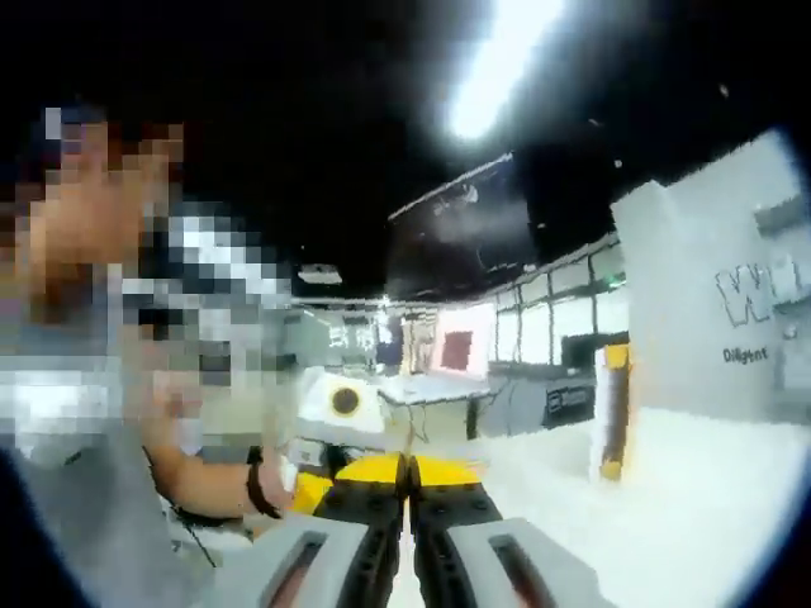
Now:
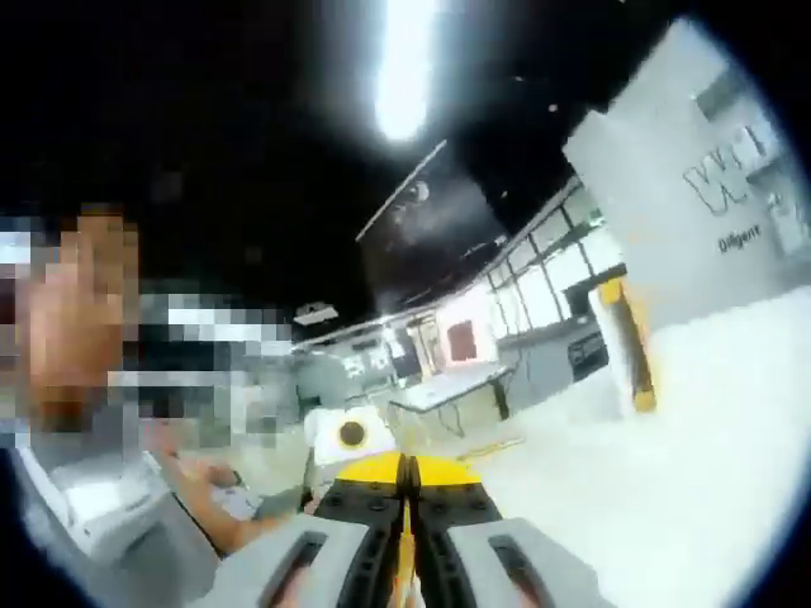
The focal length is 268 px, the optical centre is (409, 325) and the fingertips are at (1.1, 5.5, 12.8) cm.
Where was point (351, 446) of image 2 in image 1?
[342, 413]
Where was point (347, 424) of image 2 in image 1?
[345, 391]
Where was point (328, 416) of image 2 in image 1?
[325, 376]
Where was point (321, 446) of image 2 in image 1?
[311, 403]
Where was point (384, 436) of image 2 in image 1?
[375, 415]
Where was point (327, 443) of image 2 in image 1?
[318, 403]
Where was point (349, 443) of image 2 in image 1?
[339, 410]
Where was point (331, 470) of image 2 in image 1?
[315, 429]
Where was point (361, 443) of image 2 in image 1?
[352, 414]
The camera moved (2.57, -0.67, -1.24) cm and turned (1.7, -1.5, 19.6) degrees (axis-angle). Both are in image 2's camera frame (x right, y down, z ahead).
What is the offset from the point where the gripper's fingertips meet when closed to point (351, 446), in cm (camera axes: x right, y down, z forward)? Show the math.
Same point in image 1: (342, 413)
Lens distortion: too large to triangulate
Depth by eye ≈ 21.4 cm
Right of the camera ≈ -5.1 cm
Down from the camera ≈ 10.6 cm
From the fingertips = (right, down, depth) − fingertips = (-5.1, 10.6, 21.4) − (1.1, 5.5, 12.8) = (-6.2, 5.1, 8.6) cm
Between the fingers? no
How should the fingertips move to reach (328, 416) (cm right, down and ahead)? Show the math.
Same point in image 1: (325, 376)
Lens distortion: too large to triangulate
Depth by eye ≈ 22.5 cm
Right of the camera ≈ -7.3 cm
Down from the camera ≈ 8.2 cm
From the fingertips = (right, down, depth) − fingertips = (-7.3, 8.2, 22.5) − (1.1, 5.5, 12.8) = (-8.4, 2.7, 9.7) cm
Between the fingers? no
